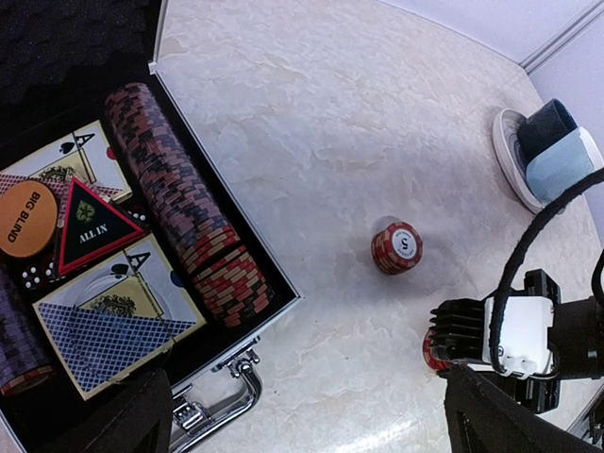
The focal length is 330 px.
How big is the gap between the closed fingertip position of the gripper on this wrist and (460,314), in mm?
106

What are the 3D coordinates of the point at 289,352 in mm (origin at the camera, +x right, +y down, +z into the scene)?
(-10, 87, 222)

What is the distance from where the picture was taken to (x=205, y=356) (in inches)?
6.84

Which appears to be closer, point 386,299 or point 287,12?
point 386,299

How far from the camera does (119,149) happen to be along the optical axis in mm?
198

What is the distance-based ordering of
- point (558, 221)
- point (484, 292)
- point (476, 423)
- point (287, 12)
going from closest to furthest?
point (476, 423) → point (484, 292) → point (287, 12) → point (558, 221)

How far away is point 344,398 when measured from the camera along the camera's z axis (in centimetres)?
22.3

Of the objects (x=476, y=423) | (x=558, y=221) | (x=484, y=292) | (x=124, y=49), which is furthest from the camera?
(x=558, y=221)

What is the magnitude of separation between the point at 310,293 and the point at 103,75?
0.729 ft

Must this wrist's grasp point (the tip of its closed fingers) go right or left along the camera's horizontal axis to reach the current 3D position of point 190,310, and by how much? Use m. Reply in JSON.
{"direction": "left", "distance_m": 0.068}

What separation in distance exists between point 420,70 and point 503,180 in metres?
0.191

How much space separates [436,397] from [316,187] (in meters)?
0.212

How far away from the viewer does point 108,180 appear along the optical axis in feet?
0.619

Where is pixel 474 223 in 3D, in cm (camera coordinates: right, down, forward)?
(19.1, -0.5, 34.0)

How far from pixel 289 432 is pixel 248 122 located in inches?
9.70

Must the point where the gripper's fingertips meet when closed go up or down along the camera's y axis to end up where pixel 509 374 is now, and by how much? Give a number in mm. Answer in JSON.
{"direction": "down", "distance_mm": 28}

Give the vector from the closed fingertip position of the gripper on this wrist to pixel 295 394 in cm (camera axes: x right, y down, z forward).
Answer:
(-0.6, 6.6, 11.8)

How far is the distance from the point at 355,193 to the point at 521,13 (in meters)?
0.644

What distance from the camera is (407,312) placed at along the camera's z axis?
0.878ft

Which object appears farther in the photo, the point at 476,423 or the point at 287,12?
the point at 287,12

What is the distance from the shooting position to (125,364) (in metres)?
0.157

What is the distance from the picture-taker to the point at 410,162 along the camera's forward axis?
1.083 ft

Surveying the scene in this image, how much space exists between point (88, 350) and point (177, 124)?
0.514 feet

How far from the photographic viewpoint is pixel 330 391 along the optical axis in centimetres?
22.2

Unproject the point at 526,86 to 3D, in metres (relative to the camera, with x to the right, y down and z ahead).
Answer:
(0.503, -0.318, 0.589)

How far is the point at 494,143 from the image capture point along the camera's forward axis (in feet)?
1.336

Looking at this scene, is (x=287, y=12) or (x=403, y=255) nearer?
(x=403, y=255)
